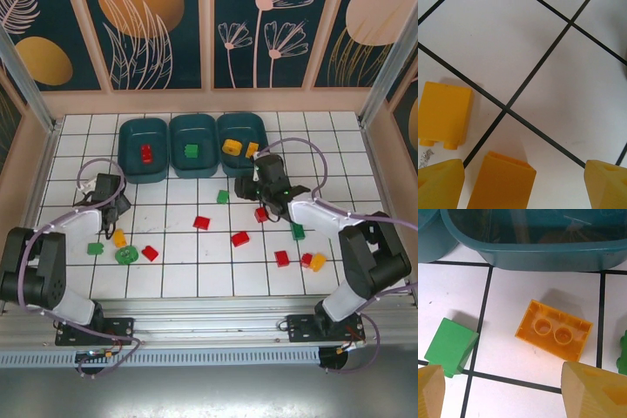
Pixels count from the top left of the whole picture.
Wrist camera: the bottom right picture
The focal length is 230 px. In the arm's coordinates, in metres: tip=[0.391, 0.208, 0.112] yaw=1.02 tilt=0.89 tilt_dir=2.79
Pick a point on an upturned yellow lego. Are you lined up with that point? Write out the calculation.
Upturned yellow lego: pixel (554, 329)
Where the gripper would land if it went straight down: (532, 381)
Error right in the image ~ 0.022 m
Error up in the image ~ 0.035 m
Image right, in the arm's axes = (cos(yaw), sin(yaw)) = (cos(1.02), sin(1.02)) = (0.523, 0.852)
Image up, in the arm's axes = (-sin(yaw), cos(yaw)) = (-0.852, 0.523)
Move = error right * image right + error up * image up = 0.022 * (0.523, 0.852) + 0.035 * (-0.852, 0.523) = (-0.018, 0.037) m
Target = tip + move = (0.391, 0.208) + (-0.018, 0.037) = (0.373, 0.245) m
Length of the move = sqrt((-0.018)**2 + 0.037**2) = 0.041 m
Lined up (within 0.02 m)? 0.041 >= 0.02, so no
